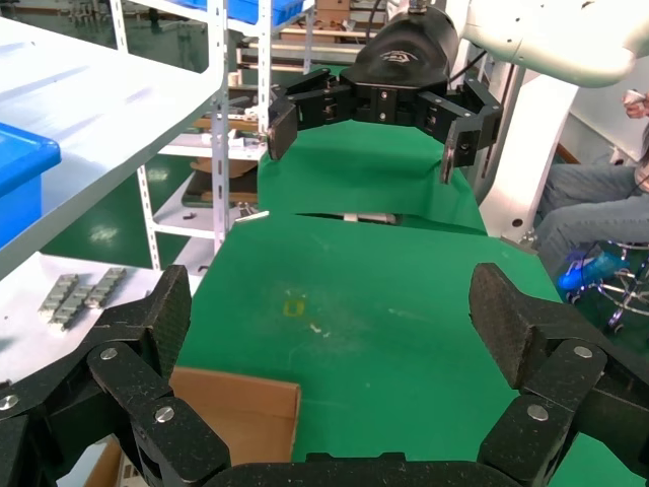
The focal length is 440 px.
Can you tell how far the spot at pixel x=2, y=67 is from the camera? Tell me briefly. -> Around 597 mm.
Kindly provide the distance between the spot at pixel x=372, y=450 and the spot at pixel x=2, y=67. Tell me briefly. -> ~711 mm
What's the straight distance from the spot at pixel x=220, y=236 over to the spot at pixel x=508, y=185? Tell me briefly. -> Estimated: 1609 mm.
